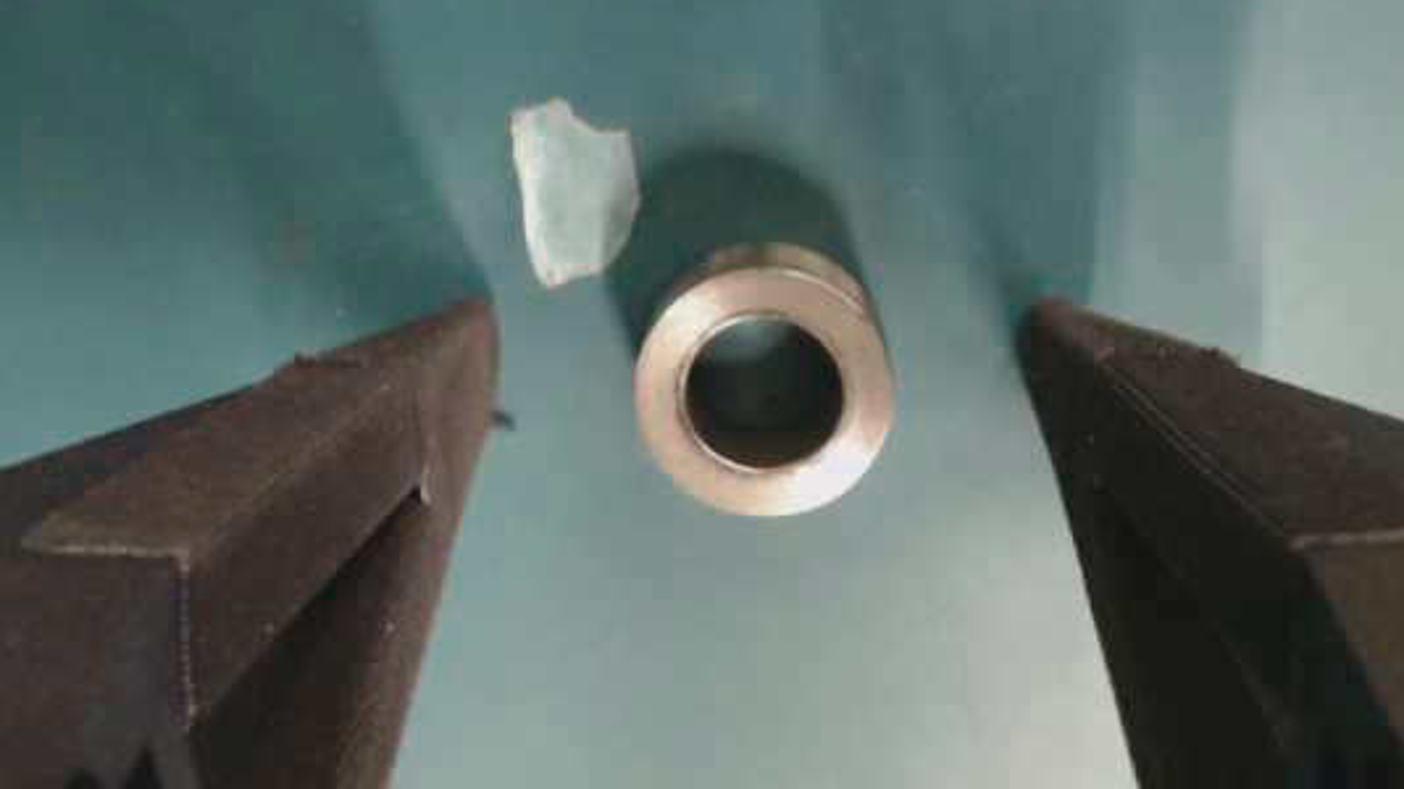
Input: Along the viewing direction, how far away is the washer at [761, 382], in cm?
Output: 17.0 cm from the camera.
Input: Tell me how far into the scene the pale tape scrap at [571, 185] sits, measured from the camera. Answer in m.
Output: Around 0.168 m.
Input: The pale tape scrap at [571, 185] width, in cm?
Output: Something like 1.2 cm.
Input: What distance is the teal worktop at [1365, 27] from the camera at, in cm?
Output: Approximately 16.6 cm.
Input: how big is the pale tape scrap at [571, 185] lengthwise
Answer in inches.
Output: Around 0.7 in, longest side.
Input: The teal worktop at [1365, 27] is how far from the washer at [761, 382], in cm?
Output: Close to 7.0 cm.
